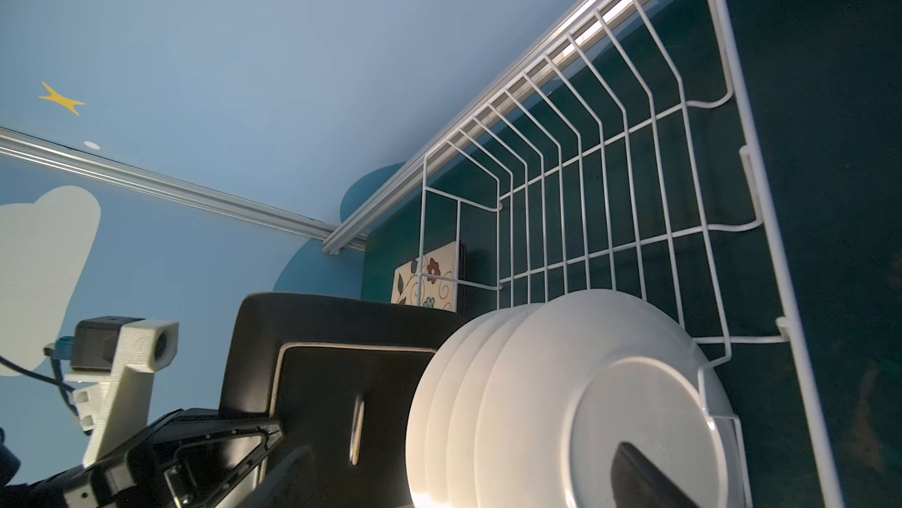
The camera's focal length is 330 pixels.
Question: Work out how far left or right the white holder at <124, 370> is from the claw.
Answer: About 8.5 inches to the left, I think.

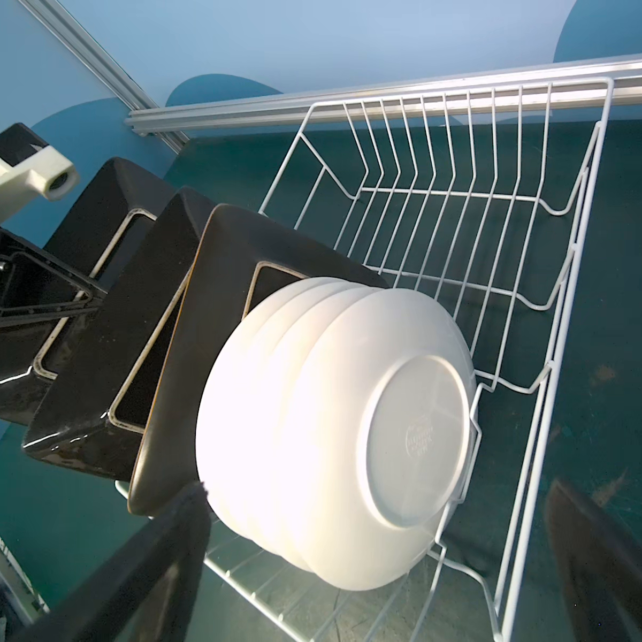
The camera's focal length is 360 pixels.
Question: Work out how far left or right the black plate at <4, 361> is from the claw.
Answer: About 12.7 inches to the left, I think.

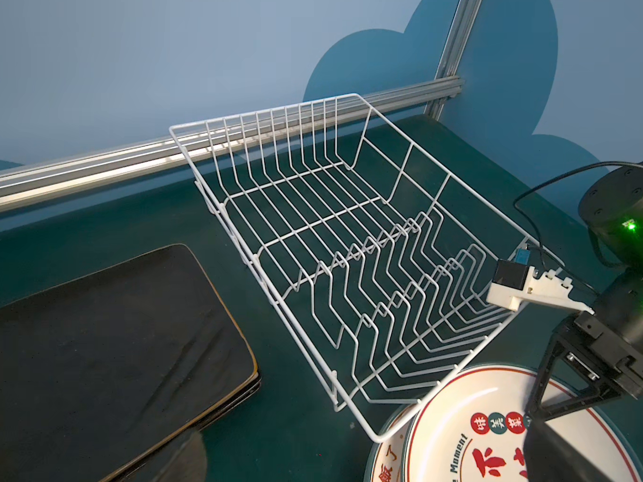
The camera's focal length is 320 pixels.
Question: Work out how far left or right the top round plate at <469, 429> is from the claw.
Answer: About 4.1 inches to the right, I think.

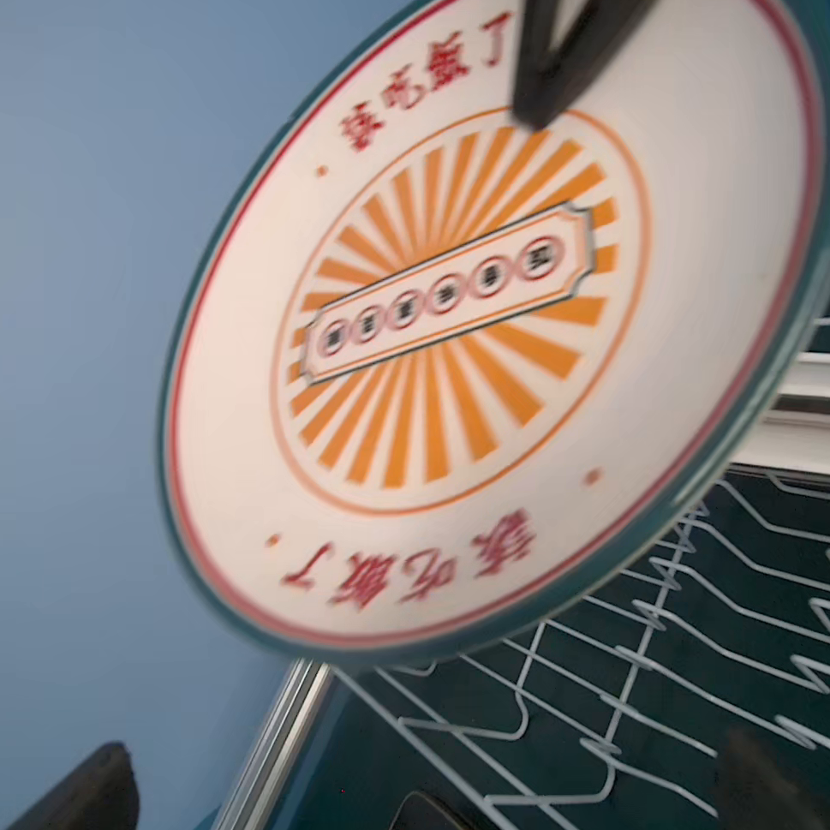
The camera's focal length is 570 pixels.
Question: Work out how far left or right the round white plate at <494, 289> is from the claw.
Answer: About 0.8 inches to the right, I think.

